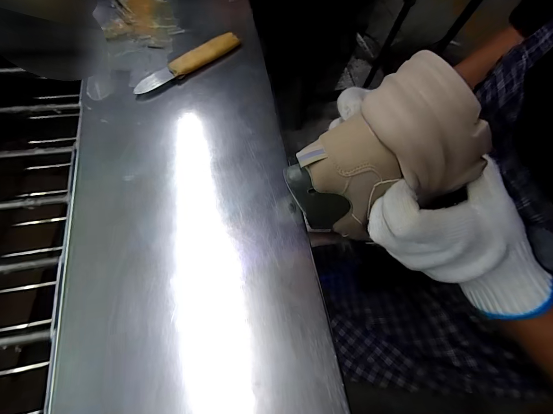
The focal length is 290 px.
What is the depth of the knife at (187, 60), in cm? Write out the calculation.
Opposite edges: (133, 92), (237, 37)
True size across the view ≈ 15.7 cm
Size in the image = √((237 − 133)² + (92 − 37)²) = 118 px
Distance from the camera = focal length × true size / size in the image = 290 × 15.7 / 118 = 38.6 cm
